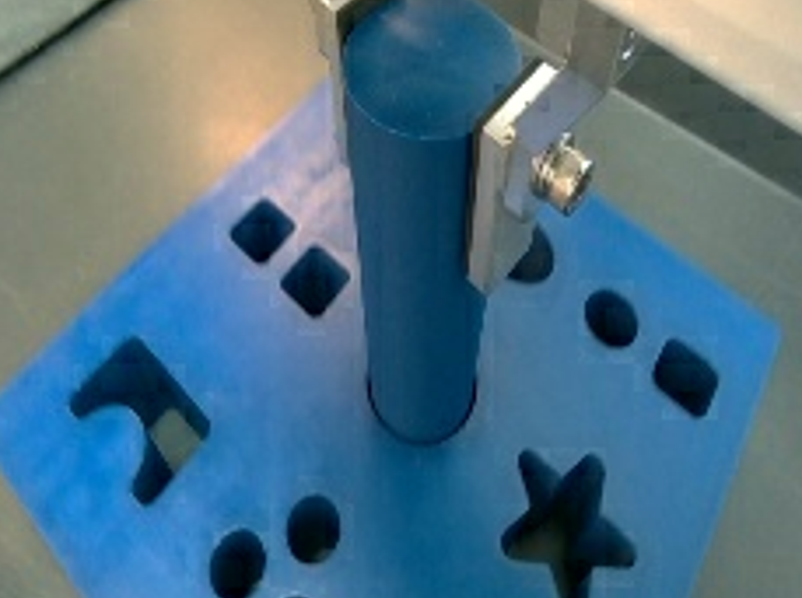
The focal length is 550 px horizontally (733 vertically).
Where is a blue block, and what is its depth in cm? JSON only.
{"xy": [621, 393], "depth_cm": 21.1}
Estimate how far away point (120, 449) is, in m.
0.196
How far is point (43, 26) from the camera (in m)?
0.372
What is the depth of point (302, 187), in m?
0.253
